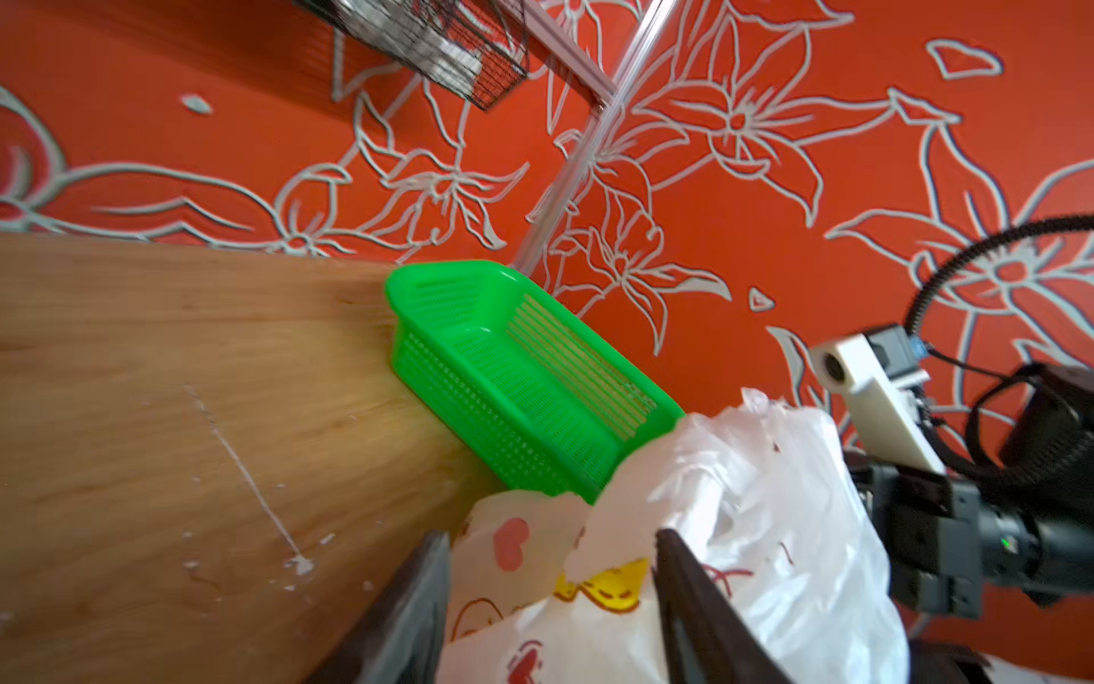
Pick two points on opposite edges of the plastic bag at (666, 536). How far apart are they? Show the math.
Actual size ≈ 23.6 cm
Opposite edges: (458, 536), (877, 536)
Size in pixels = 877 − 458 = 419 px
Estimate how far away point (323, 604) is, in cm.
24.3
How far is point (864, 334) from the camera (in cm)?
26.2
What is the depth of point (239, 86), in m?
0.380
